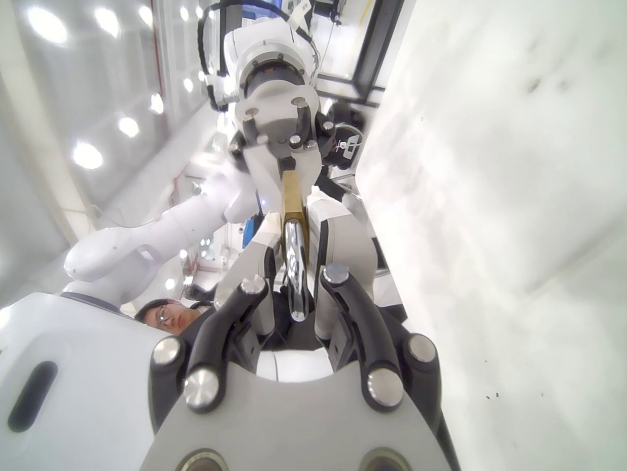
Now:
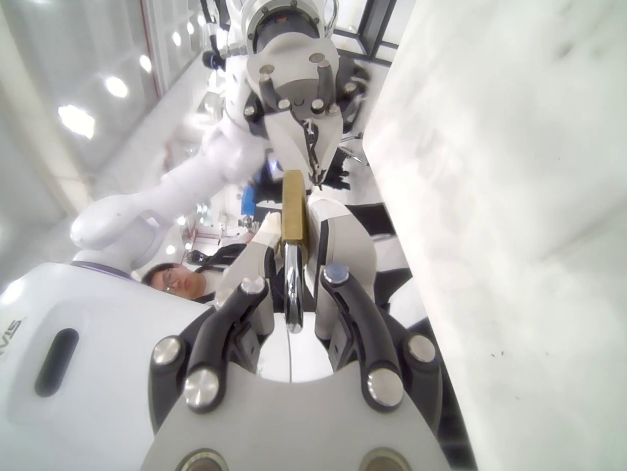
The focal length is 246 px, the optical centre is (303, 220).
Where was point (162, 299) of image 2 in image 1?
[151, 333]
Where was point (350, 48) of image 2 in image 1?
[346, 93]
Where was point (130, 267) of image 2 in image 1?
[120, 300]
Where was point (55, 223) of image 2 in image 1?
[57, 254]
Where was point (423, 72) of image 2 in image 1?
[407, 113]
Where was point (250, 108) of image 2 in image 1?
[235, 145]
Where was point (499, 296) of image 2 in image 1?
[490, 332]
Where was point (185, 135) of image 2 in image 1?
[193, 172]
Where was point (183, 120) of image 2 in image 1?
[191, 158]
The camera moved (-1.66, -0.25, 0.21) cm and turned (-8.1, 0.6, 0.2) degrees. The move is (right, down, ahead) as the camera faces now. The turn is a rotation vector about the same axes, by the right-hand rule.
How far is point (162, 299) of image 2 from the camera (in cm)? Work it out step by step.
In image 1: (151, 333)
Lens distortion: small
With the camera's turn undone = (151, 333) rotated by (8.1, -0.6, -0.2) degrees = (156, 294)
Shift in x = 156 - 162 = -6 px, too small to triangulate
Depth by eye: about 34.1 cm
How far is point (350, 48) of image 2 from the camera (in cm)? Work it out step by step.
In image 1: (346, 93)
Lens distortion: small
With the camera's turn undone = (346, 93) rotated by (8.1, -0.6, -0.2) degrees = (347, 45)
Shift in x = 347 - 350 = -3 px, too small to triangulate
Depth by eye: about 111.6 cm
